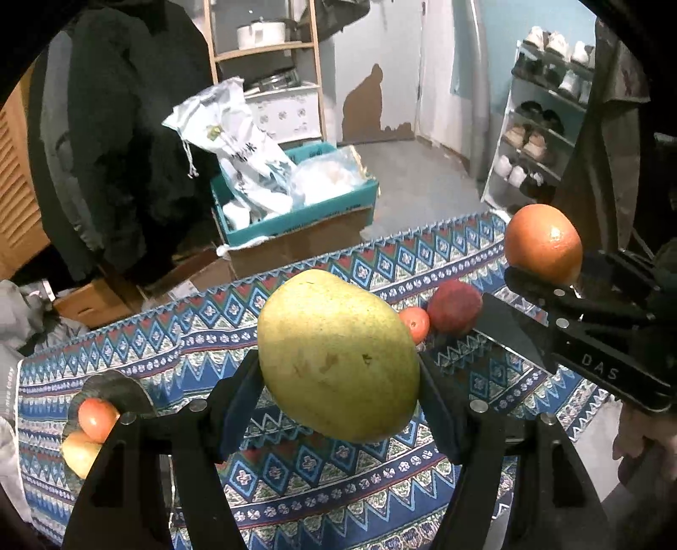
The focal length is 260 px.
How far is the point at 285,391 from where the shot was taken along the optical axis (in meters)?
0.085

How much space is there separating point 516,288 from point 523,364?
8.88 inches

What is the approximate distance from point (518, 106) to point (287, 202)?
1.082 m

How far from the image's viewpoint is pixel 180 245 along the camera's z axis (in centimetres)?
75.4

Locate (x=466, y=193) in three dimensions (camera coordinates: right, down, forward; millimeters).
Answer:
(700, -490, 1208)

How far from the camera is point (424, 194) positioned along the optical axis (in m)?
1.184

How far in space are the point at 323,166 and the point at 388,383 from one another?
1.752 ft

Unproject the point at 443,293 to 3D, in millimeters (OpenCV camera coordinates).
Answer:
(124, 10, 284)

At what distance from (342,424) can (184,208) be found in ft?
2.070

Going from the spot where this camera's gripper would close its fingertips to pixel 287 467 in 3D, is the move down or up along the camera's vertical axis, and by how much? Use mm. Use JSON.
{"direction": "down", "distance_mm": 147}

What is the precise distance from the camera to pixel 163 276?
681 mm

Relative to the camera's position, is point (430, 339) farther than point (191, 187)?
No

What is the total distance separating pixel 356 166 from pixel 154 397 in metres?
0.545

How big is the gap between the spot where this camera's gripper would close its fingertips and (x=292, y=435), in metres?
0.166

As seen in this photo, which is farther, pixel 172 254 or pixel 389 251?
pixel 172 254

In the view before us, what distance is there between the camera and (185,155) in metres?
0.431

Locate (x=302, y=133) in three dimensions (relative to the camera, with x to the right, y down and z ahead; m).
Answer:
(-0.099, -0.444, 0.663)

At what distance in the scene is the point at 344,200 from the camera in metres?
0.532

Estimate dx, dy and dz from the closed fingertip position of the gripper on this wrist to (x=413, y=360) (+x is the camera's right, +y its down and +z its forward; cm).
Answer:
(2.9, -0.6, -3.8)

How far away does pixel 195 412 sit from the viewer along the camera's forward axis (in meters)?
0.064

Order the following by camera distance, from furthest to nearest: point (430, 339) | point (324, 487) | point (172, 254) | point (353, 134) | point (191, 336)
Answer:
point (353, 134) → point (172, 254) → point (430, 339) → point (191, 336) → point (324, 487)

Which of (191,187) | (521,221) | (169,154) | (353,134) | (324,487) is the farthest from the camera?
(353,134)

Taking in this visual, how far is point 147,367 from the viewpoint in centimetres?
27.7

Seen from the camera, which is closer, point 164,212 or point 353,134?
point 164,212

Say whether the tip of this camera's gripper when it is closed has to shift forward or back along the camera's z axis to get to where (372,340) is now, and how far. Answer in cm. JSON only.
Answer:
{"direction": "back", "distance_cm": 4.6}

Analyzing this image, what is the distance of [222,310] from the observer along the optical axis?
0.318m

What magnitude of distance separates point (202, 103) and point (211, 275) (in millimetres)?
457
